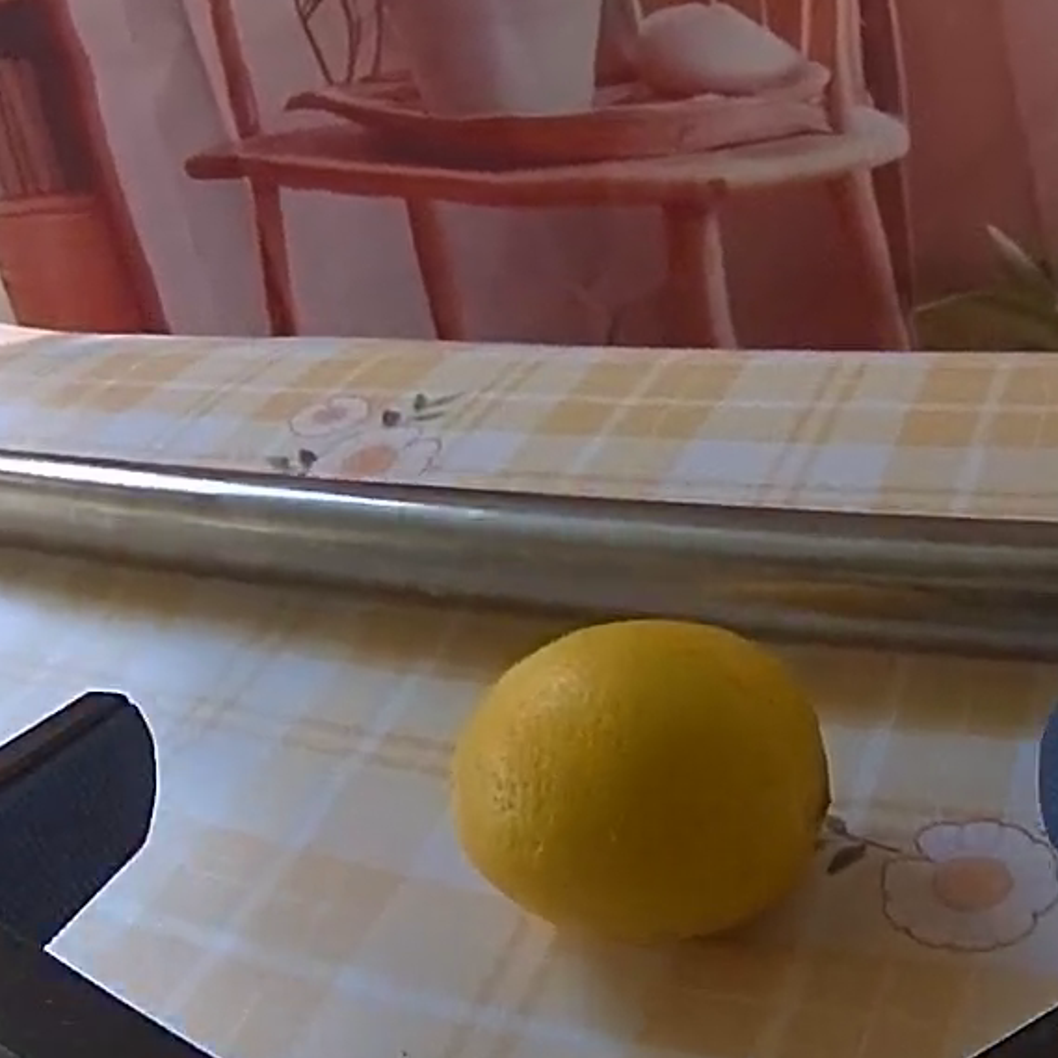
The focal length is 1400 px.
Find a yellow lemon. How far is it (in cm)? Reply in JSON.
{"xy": [642, 778], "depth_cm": 20.1}
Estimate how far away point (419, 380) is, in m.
0.442
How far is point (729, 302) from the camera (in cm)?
74.9
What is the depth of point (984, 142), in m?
0.651
